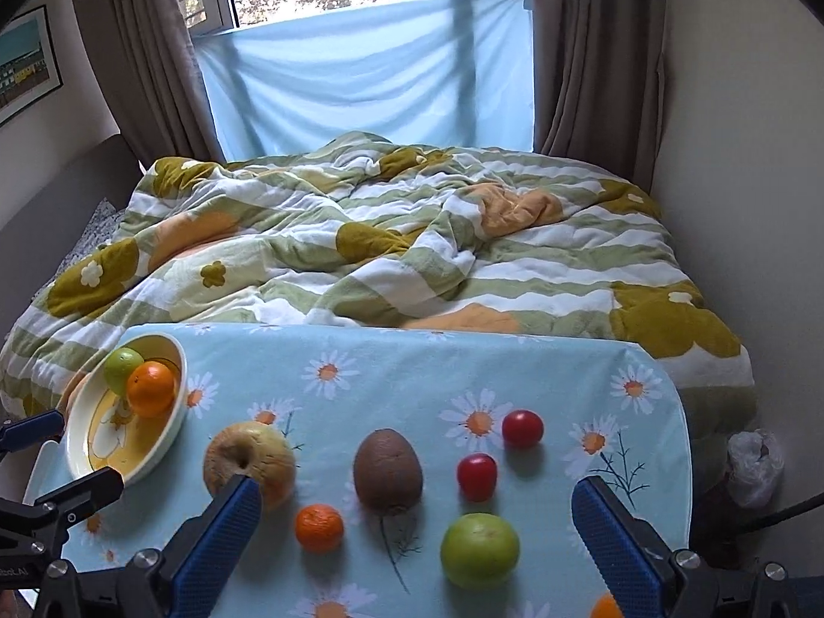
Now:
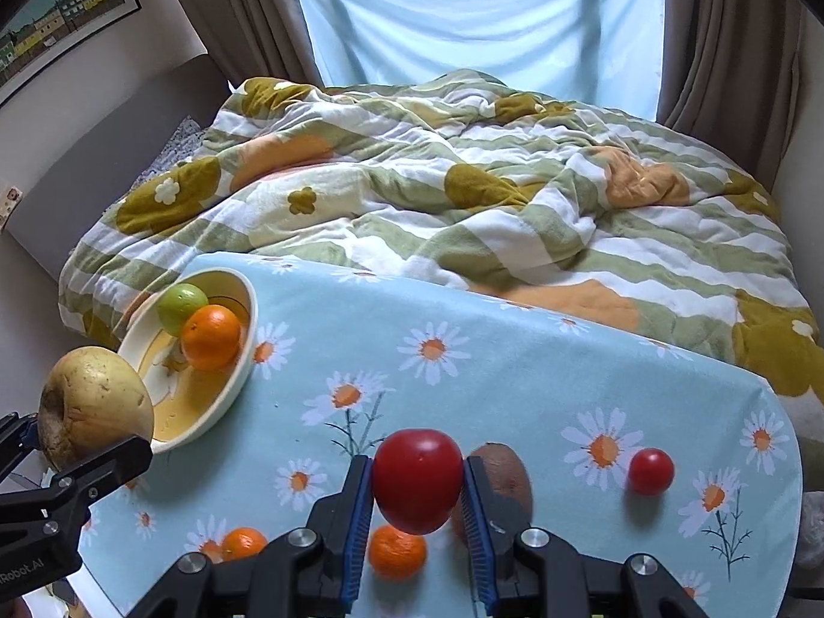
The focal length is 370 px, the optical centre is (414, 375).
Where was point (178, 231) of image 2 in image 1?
[105, 312]
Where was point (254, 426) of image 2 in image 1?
[193, 457]
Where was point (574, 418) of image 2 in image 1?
[449, 403]
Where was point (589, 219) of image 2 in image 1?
[468, 252]
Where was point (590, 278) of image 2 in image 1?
[471, 302]
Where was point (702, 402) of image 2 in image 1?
[566, 370]
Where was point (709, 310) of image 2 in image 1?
[585, 305]
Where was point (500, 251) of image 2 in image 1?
[387, 293]
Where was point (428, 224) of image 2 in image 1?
[325, 282]
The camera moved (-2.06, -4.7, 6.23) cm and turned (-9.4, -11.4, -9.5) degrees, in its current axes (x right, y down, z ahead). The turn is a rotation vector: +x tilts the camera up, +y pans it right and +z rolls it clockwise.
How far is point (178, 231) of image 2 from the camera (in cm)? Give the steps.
Same point in image 1: (105, 312)
Lens distortion: too large to triangulate
Depth ≈ 73.3 cm
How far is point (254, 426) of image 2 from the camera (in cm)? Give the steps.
Same point in image 1: (193, 457)
Lens distortion: too large to triangulate
Depth ≈ 28.0 cm
